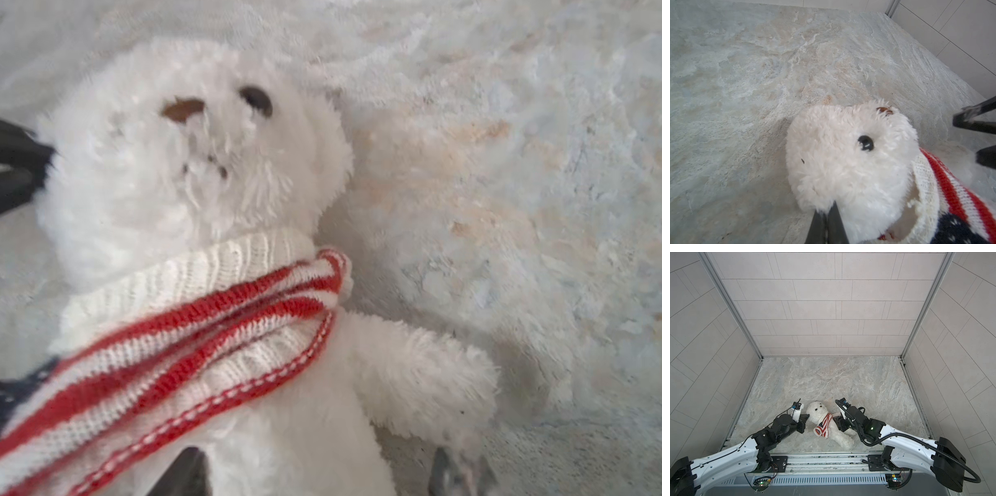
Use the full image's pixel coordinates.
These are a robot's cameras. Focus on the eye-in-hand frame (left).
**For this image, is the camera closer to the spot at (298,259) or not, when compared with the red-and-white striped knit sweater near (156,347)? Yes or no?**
No.

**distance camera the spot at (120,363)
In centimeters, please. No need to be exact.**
Roughly 12 centimeters.

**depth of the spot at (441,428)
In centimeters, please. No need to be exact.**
Roughly 18 centimeters.

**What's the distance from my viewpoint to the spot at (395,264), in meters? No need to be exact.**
Roughly 0.23 meters.

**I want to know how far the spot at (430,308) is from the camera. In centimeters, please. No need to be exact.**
Roughly 22 centimeters.

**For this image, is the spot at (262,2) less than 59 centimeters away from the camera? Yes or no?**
Yes.

